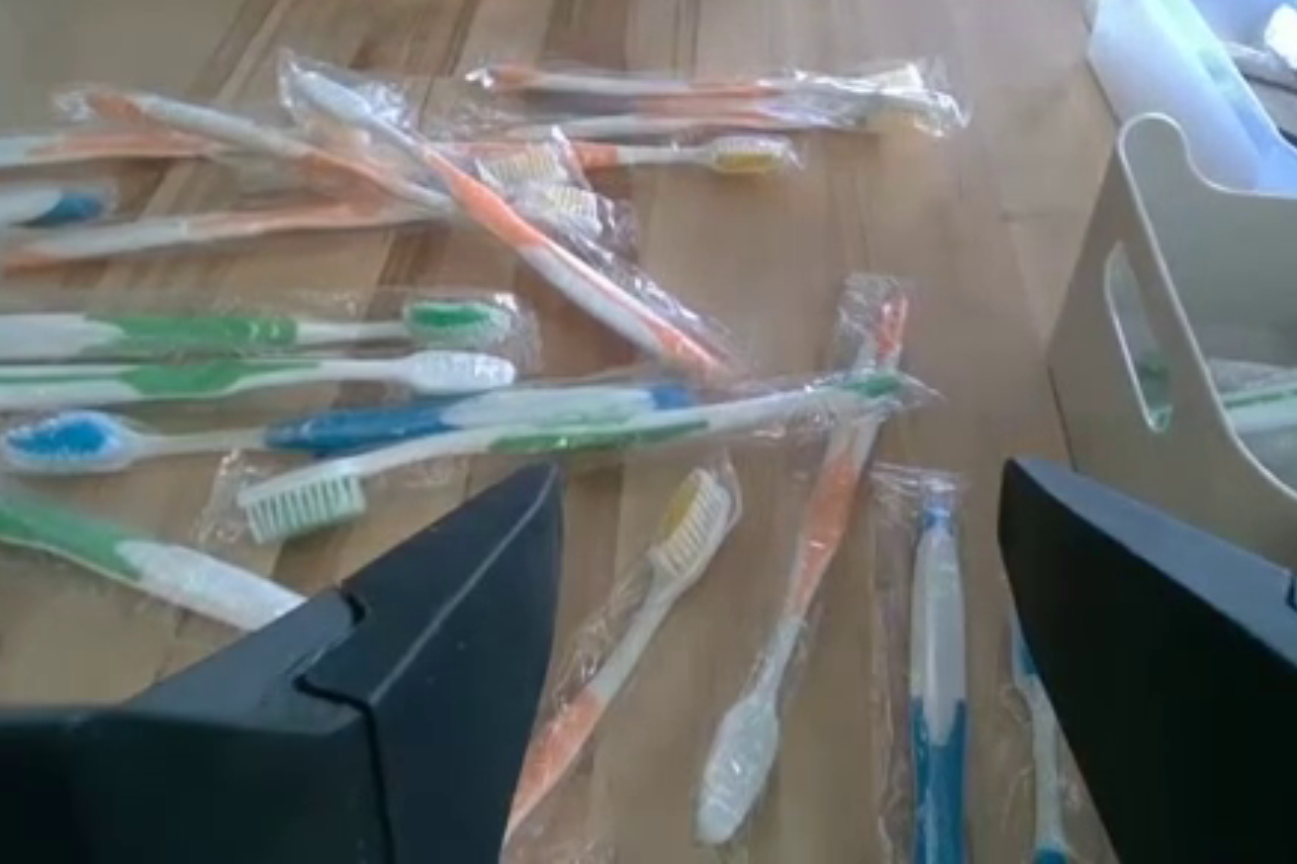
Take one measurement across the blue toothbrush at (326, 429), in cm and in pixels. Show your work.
Real size ≈ 16.6 cm
Edges: (1, 445), (635, 415)
Size in pixels = sqrt((635 - 1)^2 + (445 - 415)^2) = 635 px
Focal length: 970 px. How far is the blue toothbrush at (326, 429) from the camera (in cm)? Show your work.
Depth = focal length * real size / size in pixels = 970 * 16.6 / 635 = 25.4 cm
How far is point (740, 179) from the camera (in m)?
0.365
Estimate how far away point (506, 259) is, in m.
0.324
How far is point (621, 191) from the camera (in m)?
0.353
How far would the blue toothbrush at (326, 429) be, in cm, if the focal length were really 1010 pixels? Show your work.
Depth = focal length * real size / size in pixels = 1010 * 16.6 / 635 = 26.4 cm
